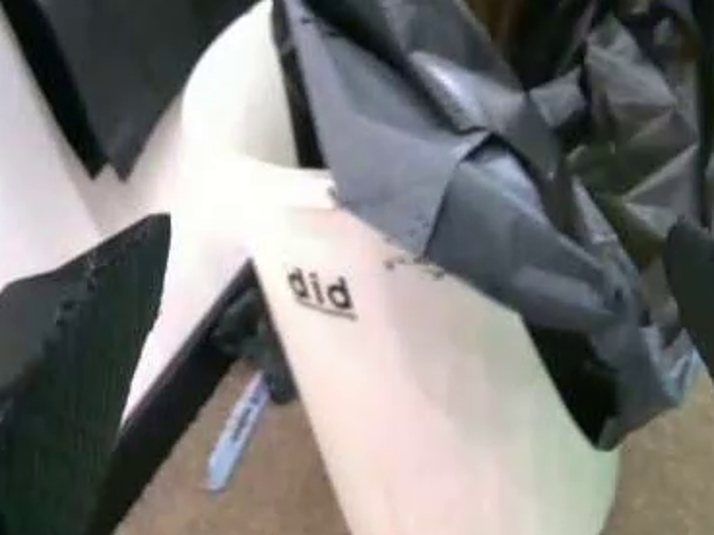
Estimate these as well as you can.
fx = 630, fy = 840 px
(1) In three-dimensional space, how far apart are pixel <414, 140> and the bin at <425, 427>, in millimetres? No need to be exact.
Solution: 152
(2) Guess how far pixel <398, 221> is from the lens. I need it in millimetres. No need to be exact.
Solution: 205
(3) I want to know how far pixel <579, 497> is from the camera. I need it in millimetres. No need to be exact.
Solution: 364
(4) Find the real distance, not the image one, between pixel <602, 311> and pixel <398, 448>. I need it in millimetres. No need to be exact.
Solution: 153
